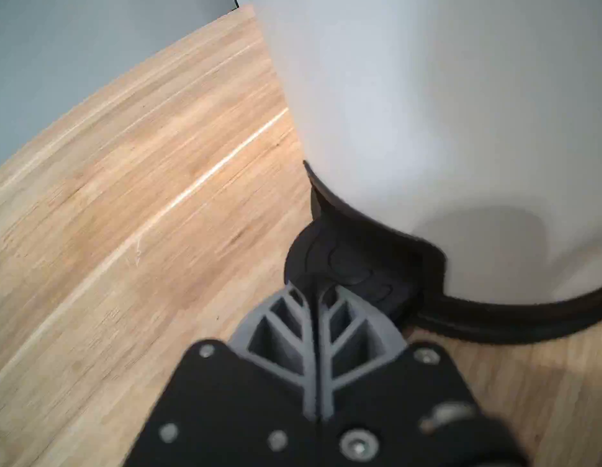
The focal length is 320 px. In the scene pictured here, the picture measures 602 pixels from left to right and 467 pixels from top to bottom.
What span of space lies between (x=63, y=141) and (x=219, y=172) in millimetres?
348

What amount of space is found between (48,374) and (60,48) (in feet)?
5.98

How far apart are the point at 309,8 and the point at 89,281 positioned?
0.21 meters

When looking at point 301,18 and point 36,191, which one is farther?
point 36,191

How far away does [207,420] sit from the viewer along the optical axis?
0.06 metres

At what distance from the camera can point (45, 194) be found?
12.30 inches

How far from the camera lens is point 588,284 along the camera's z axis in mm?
87

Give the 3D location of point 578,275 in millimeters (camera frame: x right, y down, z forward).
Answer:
(85, 14, 83)

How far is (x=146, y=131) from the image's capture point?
0.33 meters

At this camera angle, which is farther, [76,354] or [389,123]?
[76,354]

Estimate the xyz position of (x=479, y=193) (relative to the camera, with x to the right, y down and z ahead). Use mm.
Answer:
(44, -9, 73)

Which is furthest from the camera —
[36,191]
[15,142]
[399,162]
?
[15,142]

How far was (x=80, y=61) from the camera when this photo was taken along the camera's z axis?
1.38 meters

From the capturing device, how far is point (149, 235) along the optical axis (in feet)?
0.69

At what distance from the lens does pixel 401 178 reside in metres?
0.08

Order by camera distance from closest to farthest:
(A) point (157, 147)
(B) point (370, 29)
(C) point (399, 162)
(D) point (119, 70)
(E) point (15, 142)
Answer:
(B) point (370, 29)
(C) point (399, 162)
(A) point (157, 147)
(E) point (15, 142)
(D) point (119, 70)

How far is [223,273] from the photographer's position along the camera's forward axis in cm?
17.0

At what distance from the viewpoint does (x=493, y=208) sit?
74 millimetres

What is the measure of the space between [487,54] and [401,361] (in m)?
0.06

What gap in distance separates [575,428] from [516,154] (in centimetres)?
9.7

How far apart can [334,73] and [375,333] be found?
68 millimetres

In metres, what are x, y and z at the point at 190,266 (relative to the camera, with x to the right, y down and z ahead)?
(-0.064, 0.019, 0.180)

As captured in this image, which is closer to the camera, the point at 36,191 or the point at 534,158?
the point at 534,158
